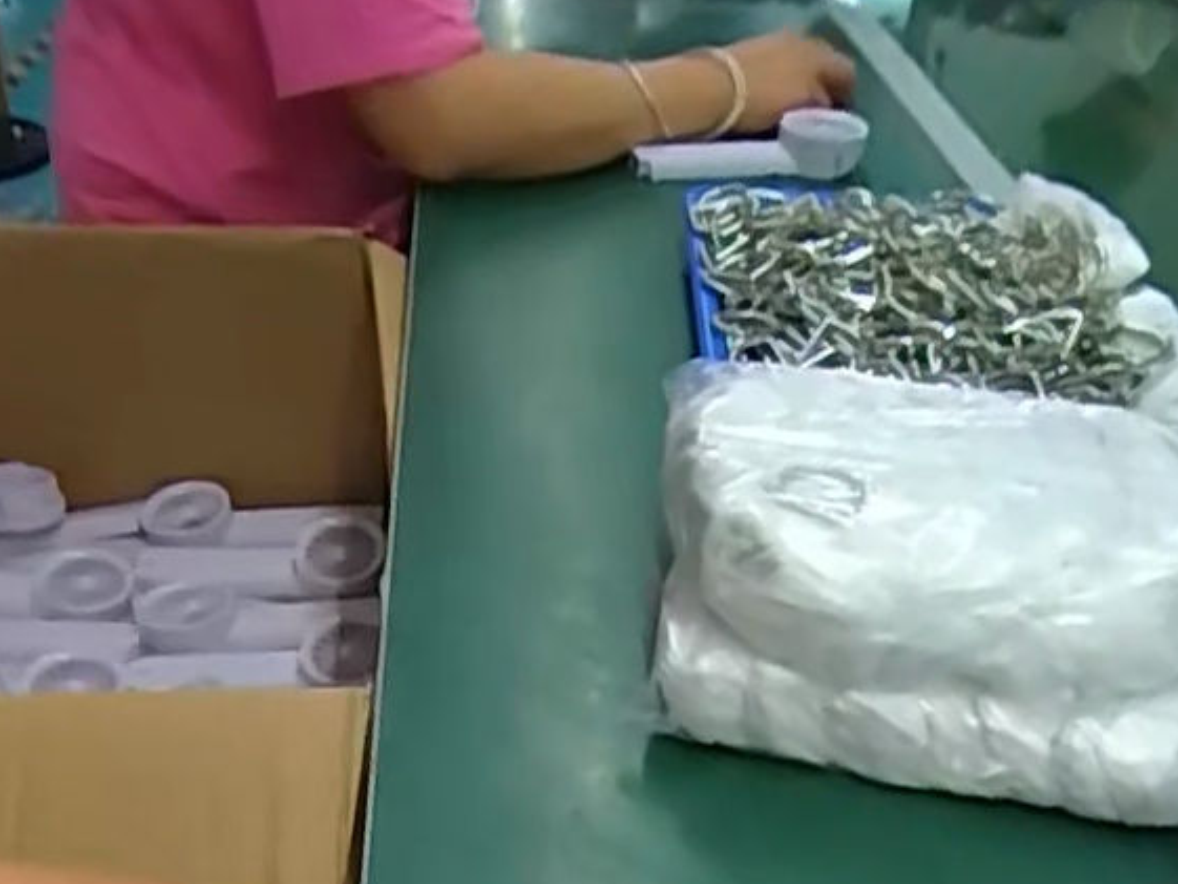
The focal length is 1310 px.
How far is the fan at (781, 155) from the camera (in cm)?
90.9
